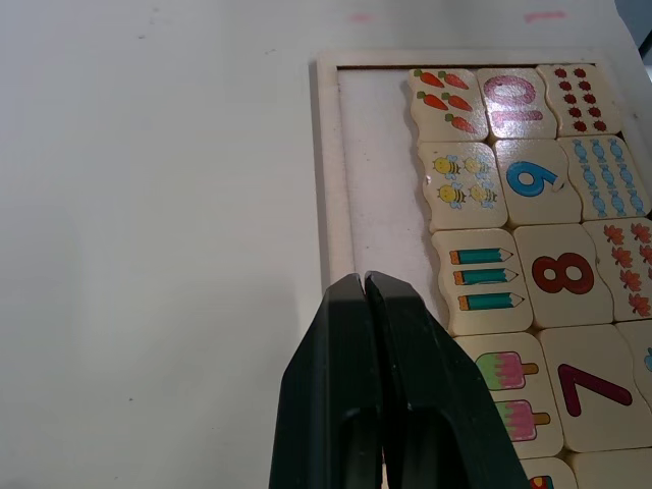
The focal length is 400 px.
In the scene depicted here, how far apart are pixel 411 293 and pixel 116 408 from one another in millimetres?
95

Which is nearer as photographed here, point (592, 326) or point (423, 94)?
point (592, 326)

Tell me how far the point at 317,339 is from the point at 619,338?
11.3 centimetres

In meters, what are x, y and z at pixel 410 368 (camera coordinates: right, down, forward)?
(0.013, 0.020, 0.065)

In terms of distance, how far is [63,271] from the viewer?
13.2 cm

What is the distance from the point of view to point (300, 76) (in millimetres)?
167

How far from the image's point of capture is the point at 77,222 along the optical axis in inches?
5.46

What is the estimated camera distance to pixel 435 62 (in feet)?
0.562

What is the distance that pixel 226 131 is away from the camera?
0.156 metres

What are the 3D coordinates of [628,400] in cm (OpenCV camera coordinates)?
(9.2, 4.8, 12.1)

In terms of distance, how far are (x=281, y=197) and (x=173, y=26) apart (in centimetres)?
9.7

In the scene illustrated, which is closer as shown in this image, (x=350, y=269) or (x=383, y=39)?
(x=350, y=269)

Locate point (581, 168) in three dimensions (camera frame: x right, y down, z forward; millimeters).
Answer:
(97, -29, 151)

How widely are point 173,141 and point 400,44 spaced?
0.107 metres

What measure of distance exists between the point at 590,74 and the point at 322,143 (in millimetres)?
122

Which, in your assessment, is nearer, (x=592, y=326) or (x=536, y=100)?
(x=592, y=326)

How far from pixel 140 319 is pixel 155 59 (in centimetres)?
10.9

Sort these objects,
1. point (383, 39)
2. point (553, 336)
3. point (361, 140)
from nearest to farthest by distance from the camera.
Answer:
point (553, 336) → point (361, 140) → point (383, 39)

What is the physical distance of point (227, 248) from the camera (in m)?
0.138

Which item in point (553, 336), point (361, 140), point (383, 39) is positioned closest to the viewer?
point (553, 336)

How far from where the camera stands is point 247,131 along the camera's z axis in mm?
156

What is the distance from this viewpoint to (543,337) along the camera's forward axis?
0.415ft

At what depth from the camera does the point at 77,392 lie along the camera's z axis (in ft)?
0.389
